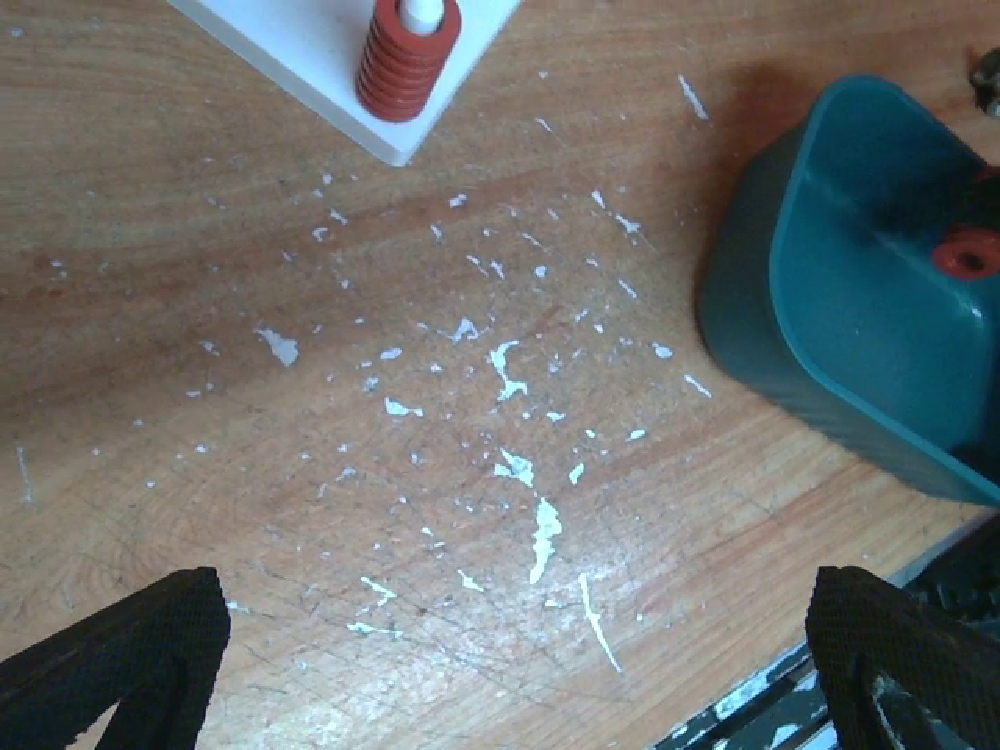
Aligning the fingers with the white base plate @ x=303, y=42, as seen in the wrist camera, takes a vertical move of 9.0 cm up.
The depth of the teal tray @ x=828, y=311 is 34.9 cm.
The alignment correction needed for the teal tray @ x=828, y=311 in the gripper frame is 18.0 cm to the right and 4.2 cm down.
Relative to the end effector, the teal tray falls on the right.
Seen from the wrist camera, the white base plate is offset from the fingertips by 8.5 cm to the left.
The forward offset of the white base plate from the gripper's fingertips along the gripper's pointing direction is 20.1 cm.
